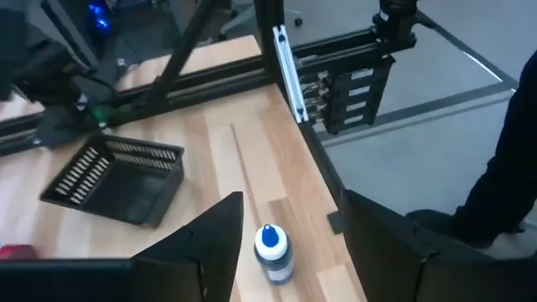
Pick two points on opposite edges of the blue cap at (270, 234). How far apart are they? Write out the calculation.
Actual span ≈ 1.9 cm
Edge pixels: (270, 225), (270, 247)
Span in the image = 247 - 225 = 22 px
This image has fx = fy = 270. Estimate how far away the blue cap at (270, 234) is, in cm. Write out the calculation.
Distance = focal length × actual span / span in the image = 270 × 1.9 / 22 = 23.3 cm
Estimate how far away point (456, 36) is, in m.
1.881
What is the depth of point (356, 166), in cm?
130.6
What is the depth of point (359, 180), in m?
1.260
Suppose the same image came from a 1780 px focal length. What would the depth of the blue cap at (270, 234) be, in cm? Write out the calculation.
Distance = focal length × actual span / span in the image = 1780 × 1.9 / 22 = 153.7 cm
